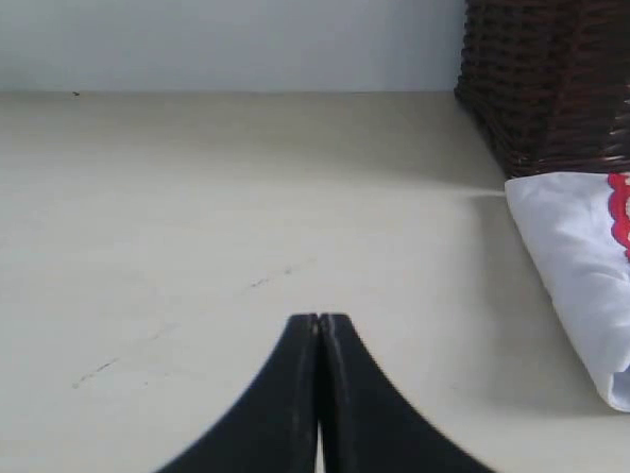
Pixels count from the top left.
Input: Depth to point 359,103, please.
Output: About 639 mm.
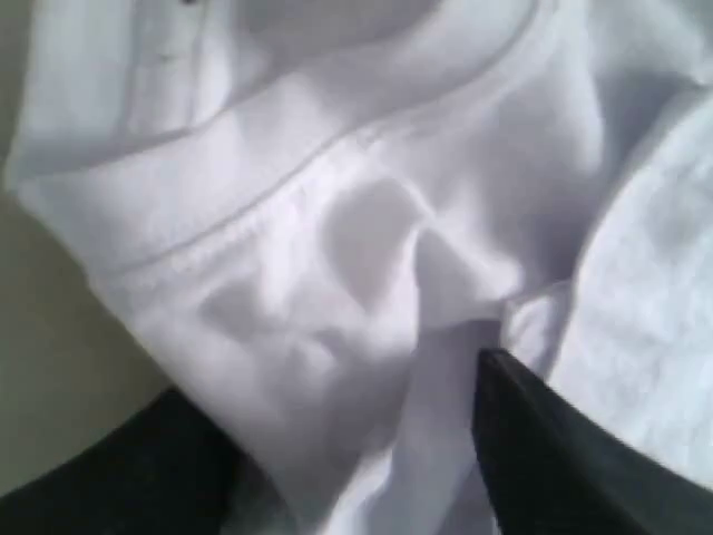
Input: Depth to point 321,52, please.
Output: About 106 mm.
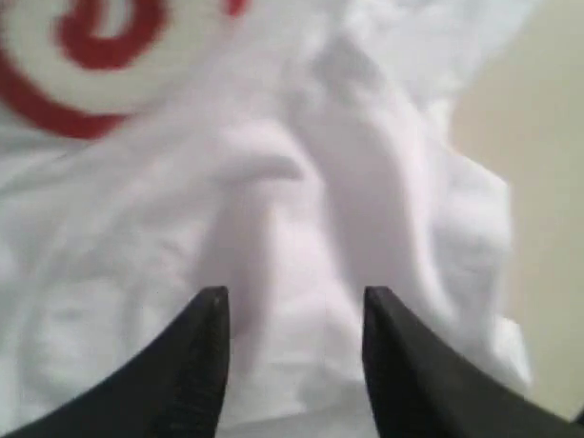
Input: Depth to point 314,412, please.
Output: About 216 mm.
